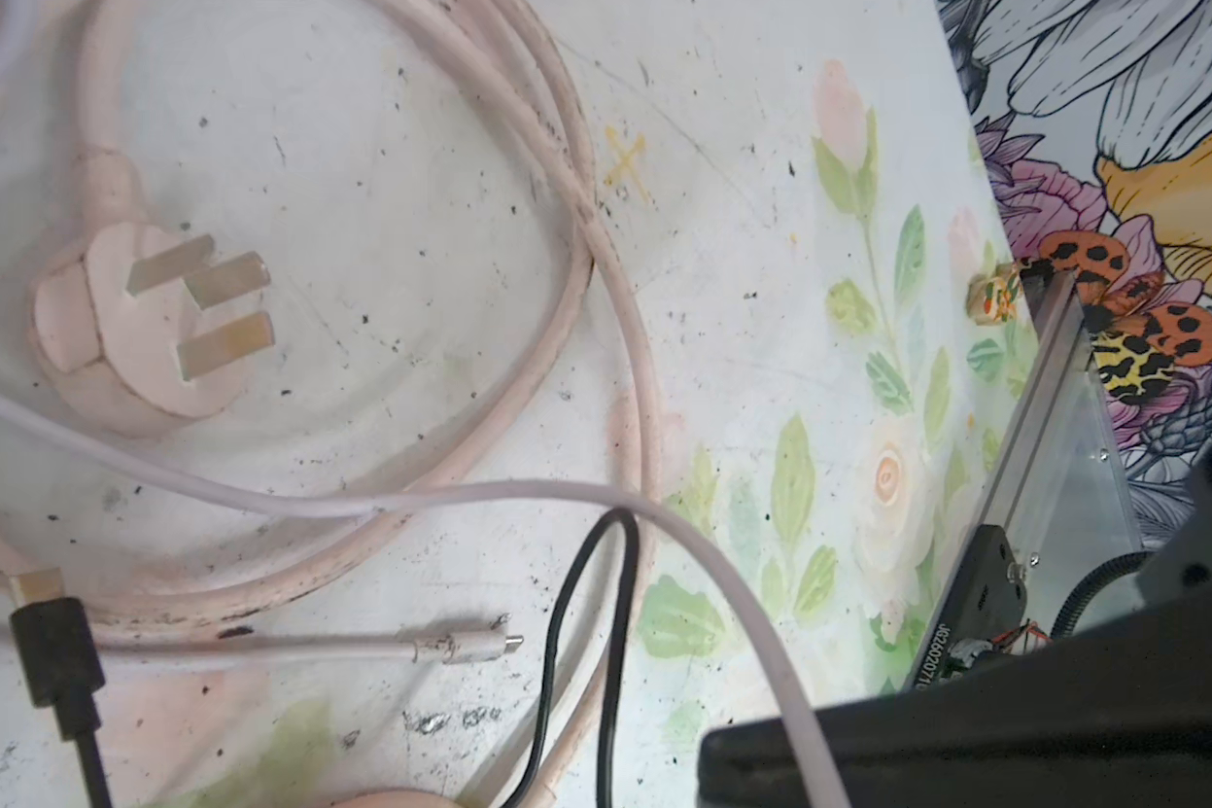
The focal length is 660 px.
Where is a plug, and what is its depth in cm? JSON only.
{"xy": [143, 338], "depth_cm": 12.0}
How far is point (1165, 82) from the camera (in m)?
0.377
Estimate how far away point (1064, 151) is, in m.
0.427
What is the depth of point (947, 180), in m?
0.359
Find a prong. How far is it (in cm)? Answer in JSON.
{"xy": [189, 257], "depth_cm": 12.5}
